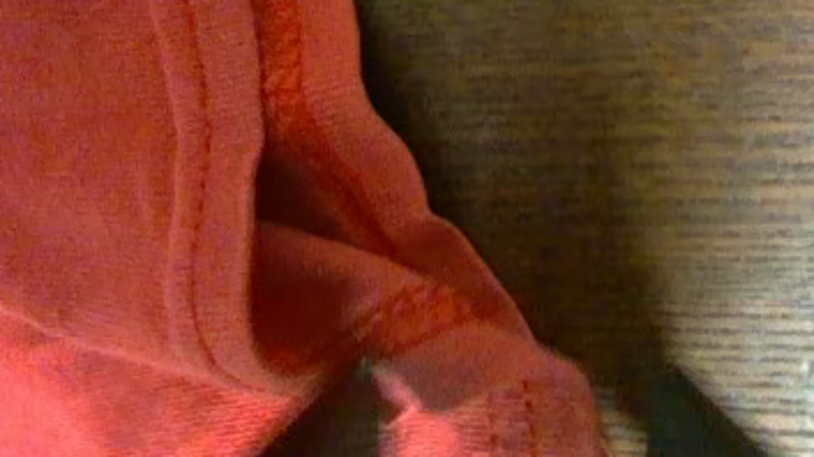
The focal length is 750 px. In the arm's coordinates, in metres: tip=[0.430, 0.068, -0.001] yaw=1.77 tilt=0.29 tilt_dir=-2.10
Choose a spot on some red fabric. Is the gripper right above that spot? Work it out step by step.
Red fabric: at (111, 229)
Where the gripper would land: (510, 397)
Gap right in the picture ≈ -0.056 m
Gap up in the picture ≈ 0.017 m
Picture right, in the arm's axes = (cos(yaw), sin(yaw)) = (cos(1.77), sin(1.77)) = (-0.198, 0.980)
Picture up, in the arm's axes = (-sin(yaw), cos(yaw)) = (-0.980, -0.198)
Move = gap right · picture right + gap up · picture up = -0.056 · (-0.198, 0.980) + 0.017 · (-0.980, -0.198) = (-0.006, -0.058) m
Target = tip + move = (0.430, 0.068) + (-0.006, -0.058) = (0.424, 0.010) m
Length of the move = √((-0.006)² + (-0.058)²) = 0.058 m
Lined up (within 0.02 m)? 0.058 ≥ 0.02, so no
